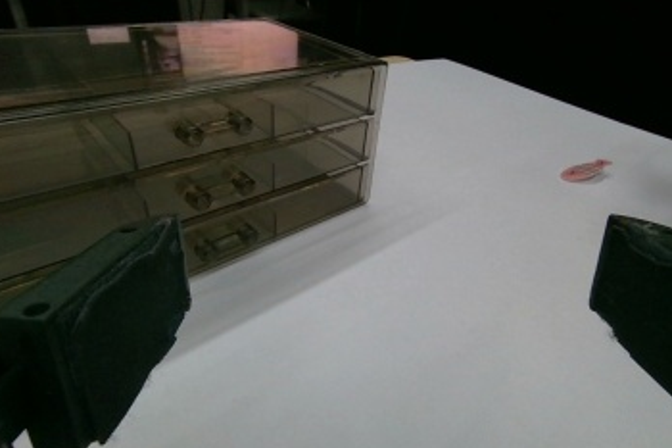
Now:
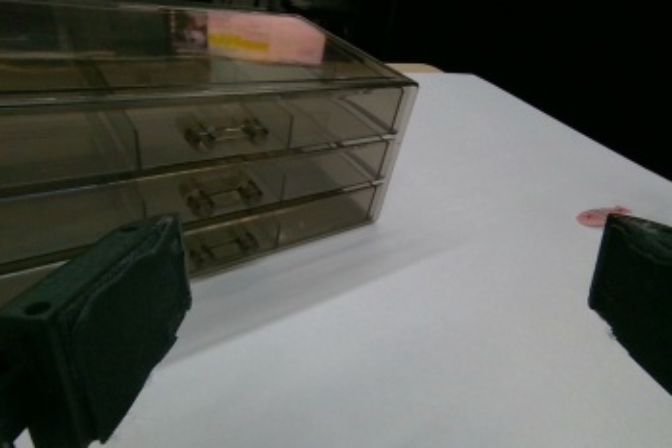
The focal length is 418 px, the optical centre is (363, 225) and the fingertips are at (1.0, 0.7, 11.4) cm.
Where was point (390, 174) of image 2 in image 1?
[374, 153]
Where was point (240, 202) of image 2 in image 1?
[236, 193]
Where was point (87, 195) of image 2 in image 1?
[87, 200]
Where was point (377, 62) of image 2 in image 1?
[346, 49]
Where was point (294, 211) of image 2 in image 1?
[287, 199]
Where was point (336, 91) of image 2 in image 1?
[309, 77]
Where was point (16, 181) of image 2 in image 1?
[19, 193]
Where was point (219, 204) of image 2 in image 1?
[216, 196]
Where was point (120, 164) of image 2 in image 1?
[116, 167]
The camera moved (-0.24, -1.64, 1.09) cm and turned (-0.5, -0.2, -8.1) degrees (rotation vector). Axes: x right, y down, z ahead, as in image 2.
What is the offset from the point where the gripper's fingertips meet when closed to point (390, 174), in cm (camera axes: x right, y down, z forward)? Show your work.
In image 1: (374, 153)
Lens distortion: small
With the camera's turn undone = (374, 153) rotated by (0.5, 0.2, 8.1) degrees = (386, 152)
Parallax in y = 152 - 174 = -22 px
Pixels from centre = 152 - 225 = -73 px
Depth = (focal length * move down - pixels from centre * move ahead) / parallax = (418 * (-1.64) - (-73) * 1.09) / (-22) = (-685.52 - (-79.57)) / (-22) = -605.95 / (-22) = 27.5 cm
Right of the camera = (x - centre x) * depth / focal length = (390 - 363) * 27.5 / 418 = 1.8 cm
Down from the camera = (y - centre y) * depth / focal length = (174 - 225) * 27.5 / 418 = -3.4 cm
Offset = (right, down, depth) - fingertips = (1.8, -3.4, 27.5) - (1.0, 0.7, 11.4) = (0.8, -4.1, 16.1) cm
Would closing now pinch that exact spot? no
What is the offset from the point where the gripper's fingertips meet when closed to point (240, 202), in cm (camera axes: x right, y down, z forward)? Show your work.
In image 1: (236, 193)
Lens distortion: small
With the camera's turn undone = (236, 193) rotated by (0.5, 0.2, 8.1) degrees = (244, 172)
Parallax in y = 172 - 202 = -30 px
Pixels from centre = 172 - 225 = -53 px
Depth = (focal length * move down - pixels from centre * move ahead) / parallax = (418 * (-1.64) - (-53) * 1.09) / (-30) = (-685.52 - (-57.77)) / (-30) = -627.75 / (-30) = 20.9 cm
Right of the camera = (x - centre x) * depth / focal length = (240 - 363) * 20.9 / 418 = -6.1 cm
Down from the camera = (y - centre y) * depth / focal length = (202 - 225) * 20.9 / 418 = -1.1 cm
Offset = (right, down, depth) - fingertips = (-6.1, -1.1, 20.9) - (1.0, 0.7, 11.4) = (-7.1, -1.8, 9.5) cm
Would closing now pinch that exact spot? no
